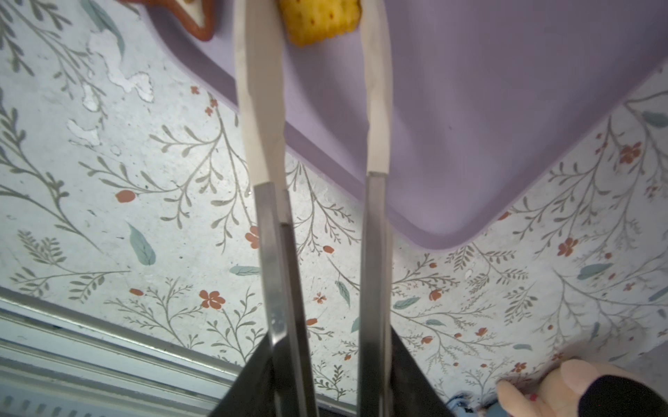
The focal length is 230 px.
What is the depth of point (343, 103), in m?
0.125
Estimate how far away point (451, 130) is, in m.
0.141
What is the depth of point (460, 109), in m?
0.136
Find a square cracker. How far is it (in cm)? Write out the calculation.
Location: (320, 17)
Endpoints: (284, 23), (358, 23)
Apparent size = 358 − 284 = 74 px
Real size ≈ 3.3 cm
Depth = focal length × real size ÷ apparent size = 230 × 3.3 ÷ 74 = 10.3 cm
